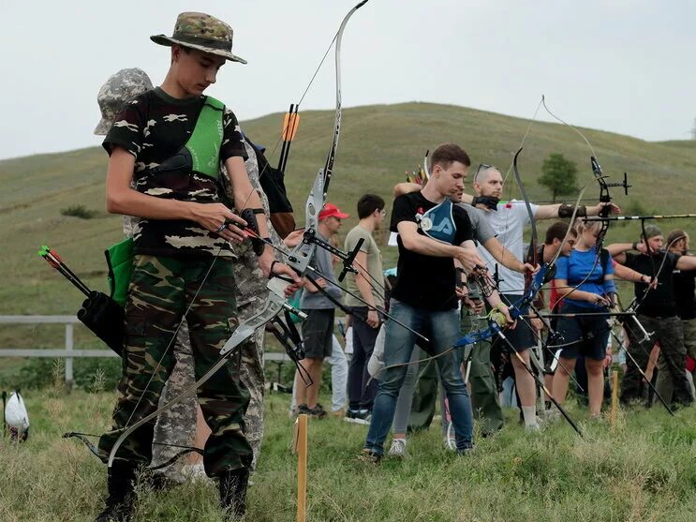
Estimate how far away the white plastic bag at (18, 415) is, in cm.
792.2
